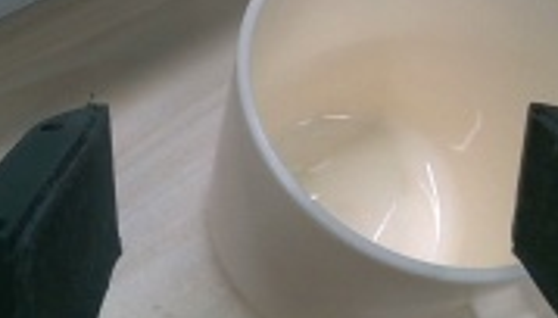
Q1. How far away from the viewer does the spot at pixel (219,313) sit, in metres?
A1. ~0.201 m

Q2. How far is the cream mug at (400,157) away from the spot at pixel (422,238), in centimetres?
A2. ~2.8 cm

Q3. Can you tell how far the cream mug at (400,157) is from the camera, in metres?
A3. ~0.229 m

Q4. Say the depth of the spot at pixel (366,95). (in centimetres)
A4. ~22.3 cm

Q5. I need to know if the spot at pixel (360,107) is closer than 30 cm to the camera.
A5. yep

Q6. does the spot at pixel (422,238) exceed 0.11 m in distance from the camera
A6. yep

